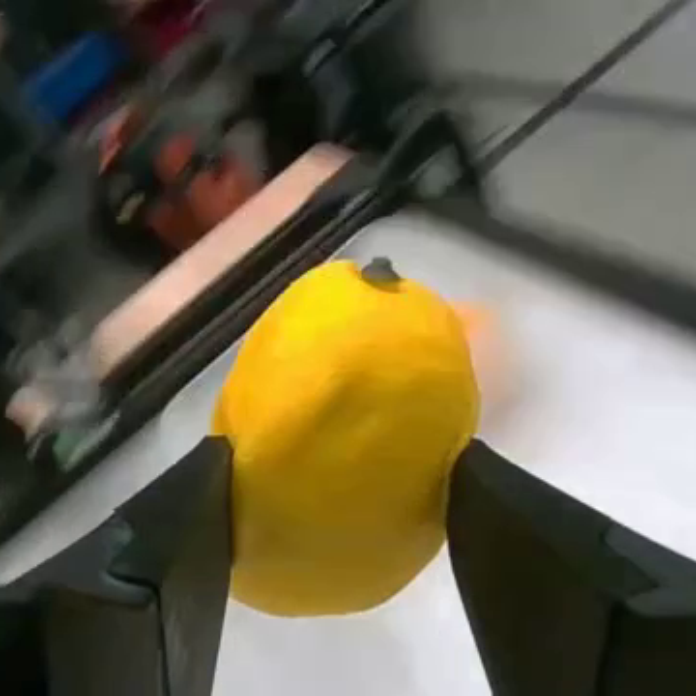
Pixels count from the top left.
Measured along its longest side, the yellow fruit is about 62 mm.
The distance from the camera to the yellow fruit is 93 mm.
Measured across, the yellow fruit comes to 40 mm.
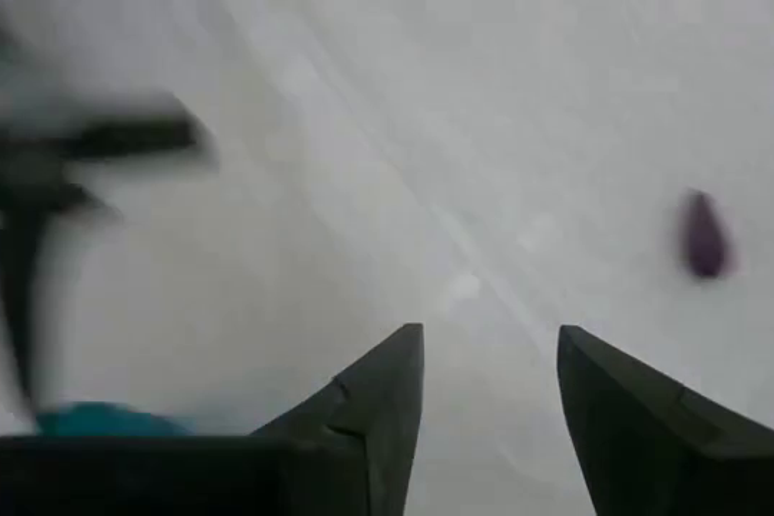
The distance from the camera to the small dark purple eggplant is 315 mm.
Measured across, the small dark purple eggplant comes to 30 mm.
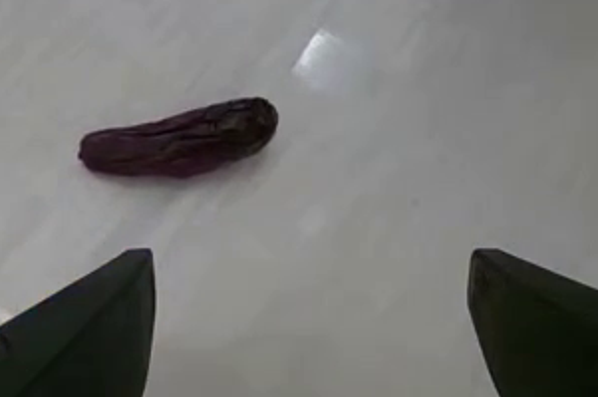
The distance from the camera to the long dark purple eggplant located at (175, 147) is 187 mm.
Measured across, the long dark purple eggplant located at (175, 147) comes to 18 mm.
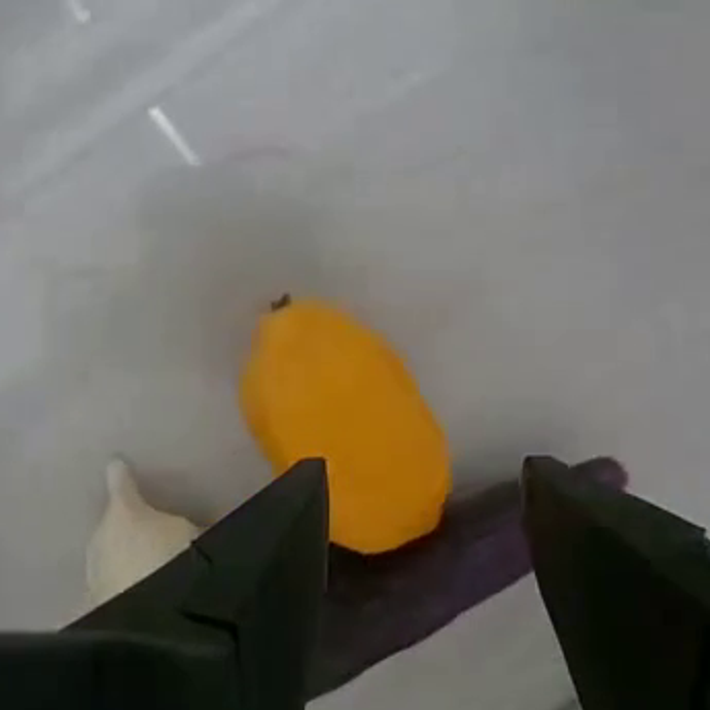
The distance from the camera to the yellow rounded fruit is 171 mm.
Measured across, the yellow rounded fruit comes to 44 mm.
